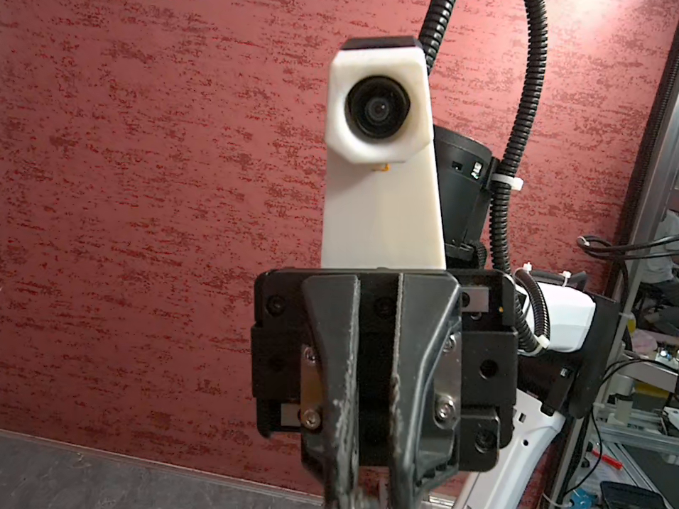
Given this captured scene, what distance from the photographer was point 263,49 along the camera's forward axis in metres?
0.70

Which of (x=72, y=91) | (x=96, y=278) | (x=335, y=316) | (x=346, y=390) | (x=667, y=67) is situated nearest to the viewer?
(x=346, y=390)

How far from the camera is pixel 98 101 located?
73.0 centimetres

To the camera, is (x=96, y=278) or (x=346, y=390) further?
(x=96, y=278)

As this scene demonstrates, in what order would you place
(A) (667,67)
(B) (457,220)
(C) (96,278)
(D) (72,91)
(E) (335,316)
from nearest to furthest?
(E) (335,316), (B) (457,220), (A) (667,67), (D) (72,91), (C) (96,278)

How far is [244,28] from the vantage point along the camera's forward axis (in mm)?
695

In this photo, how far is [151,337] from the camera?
2.651 feet

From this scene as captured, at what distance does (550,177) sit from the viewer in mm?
717

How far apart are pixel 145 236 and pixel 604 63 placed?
731mm

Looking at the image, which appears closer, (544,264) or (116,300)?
(544,264)

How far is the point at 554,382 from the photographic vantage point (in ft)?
1.50

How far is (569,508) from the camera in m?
0.85

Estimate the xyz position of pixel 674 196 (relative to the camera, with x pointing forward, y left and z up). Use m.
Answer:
(0.689, -0.490, 0.080)

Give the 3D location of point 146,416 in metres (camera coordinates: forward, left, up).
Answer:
(0.841, 0.333, -0.262)

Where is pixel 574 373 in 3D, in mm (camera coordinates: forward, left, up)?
(452, -225, -106)

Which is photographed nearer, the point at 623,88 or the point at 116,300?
the point at 623,88

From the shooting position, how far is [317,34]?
691 millimetres

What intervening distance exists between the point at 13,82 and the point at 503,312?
821 millimetres

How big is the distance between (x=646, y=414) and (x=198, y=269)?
1200 millimetres

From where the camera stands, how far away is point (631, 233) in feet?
2.31

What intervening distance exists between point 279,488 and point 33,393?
45.7cm

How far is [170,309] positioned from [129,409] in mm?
191

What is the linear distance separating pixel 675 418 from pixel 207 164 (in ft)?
4.21
